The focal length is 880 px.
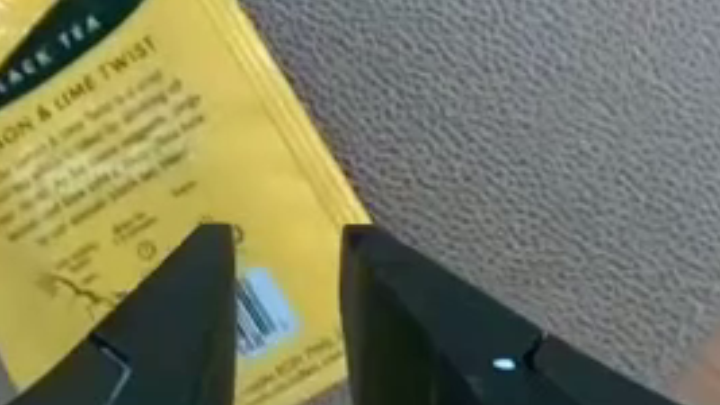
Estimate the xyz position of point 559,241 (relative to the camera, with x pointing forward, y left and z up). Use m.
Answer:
(0.144, -0.030, -0.006)

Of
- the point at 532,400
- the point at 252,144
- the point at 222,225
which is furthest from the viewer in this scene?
the point at 252,144

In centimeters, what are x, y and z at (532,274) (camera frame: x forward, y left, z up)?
(14.4, -2.6, -1.1)

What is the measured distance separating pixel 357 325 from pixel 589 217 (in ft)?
0.186

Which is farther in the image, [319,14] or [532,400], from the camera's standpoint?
[319,14]

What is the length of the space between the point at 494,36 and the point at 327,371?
58mm

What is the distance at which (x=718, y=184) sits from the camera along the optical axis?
0.143 meters

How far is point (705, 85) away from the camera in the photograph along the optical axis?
14.1cm

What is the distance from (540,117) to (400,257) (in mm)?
54

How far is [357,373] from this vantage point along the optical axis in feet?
0.328

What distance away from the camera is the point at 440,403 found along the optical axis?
7.8 cm

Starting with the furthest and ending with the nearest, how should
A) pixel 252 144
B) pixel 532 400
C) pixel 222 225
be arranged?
pixel 252 144 > pixel 222 225 > pixel 532 400

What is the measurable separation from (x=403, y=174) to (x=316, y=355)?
0.031m

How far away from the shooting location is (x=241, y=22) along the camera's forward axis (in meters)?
0.136

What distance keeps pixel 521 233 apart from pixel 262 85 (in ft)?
0.153

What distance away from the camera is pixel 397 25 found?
5.54 inches

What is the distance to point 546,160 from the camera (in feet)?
0.468

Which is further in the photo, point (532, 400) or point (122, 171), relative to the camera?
point (122, 171)

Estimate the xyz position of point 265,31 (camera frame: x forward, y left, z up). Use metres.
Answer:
(0.141, 0.016, 0.028)

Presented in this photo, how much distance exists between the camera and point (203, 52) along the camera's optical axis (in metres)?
0.136

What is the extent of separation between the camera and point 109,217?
0.455 feet

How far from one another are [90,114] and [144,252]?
0.94 inches

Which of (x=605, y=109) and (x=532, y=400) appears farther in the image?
(x=605, y=109)
